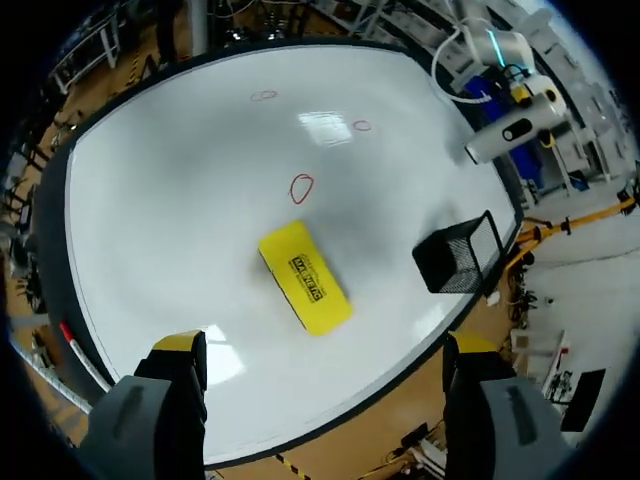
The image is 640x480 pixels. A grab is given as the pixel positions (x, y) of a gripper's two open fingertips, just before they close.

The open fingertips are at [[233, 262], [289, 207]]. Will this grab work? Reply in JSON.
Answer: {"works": false, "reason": "slips"}

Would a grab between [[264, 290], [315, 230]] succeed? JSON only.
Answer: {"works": true}

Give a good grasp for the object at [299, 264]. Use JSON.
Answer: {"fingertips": [[273, 297], [330, 263]]}

